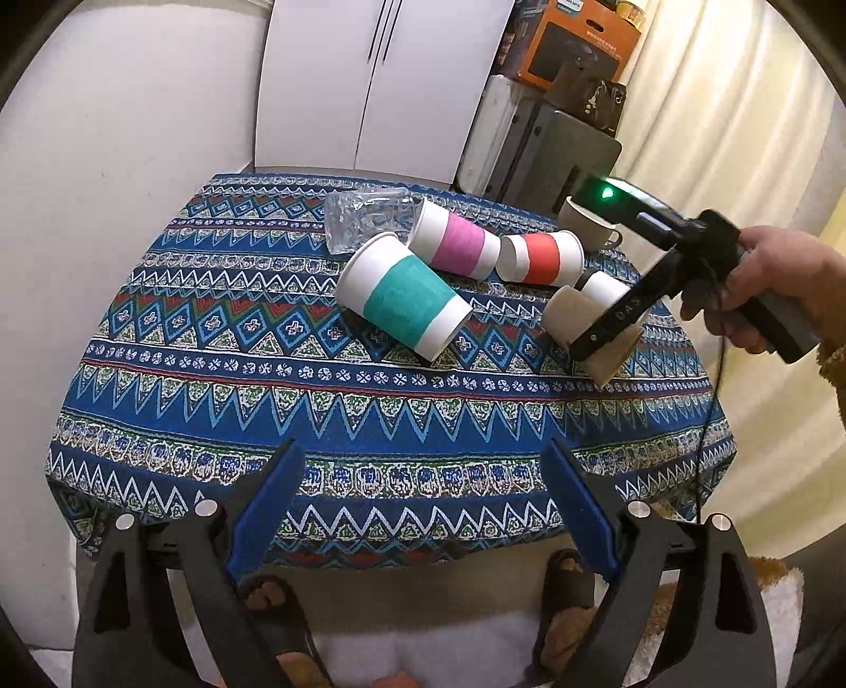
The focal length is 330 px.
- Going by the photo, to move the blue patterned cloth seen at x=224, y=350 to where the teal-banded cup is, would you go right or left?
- right
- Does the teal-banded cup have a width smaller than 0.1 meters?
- yep
